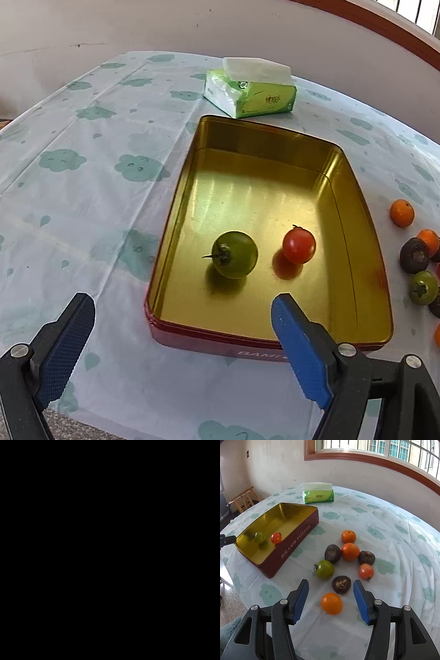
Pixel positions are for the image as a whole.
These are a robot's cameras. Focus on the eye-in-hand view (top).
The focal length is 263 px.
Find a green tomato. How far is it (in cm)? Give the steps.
Position in the image: (234, 254)
Opposite edges: (217, 272), (251, 237)
Size in pixels = √((251 - 217)² + (272 - 237)²) = 49 px
Real size ≈ 3.7 cm
Distance from the camera = focal length · real size / size in pixels = 263 · 3.7 / 49 = 19.9 cm
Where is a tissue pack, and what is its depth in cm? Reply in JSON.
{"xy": [251, 95], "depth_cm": 34.9}
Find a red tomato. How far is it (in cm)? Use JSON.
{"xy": [298, 244], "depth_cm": 20.3}
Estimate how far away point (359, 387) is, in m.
0.050
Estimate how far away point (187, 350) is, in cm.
17.2
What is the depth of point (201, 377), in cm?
16.0
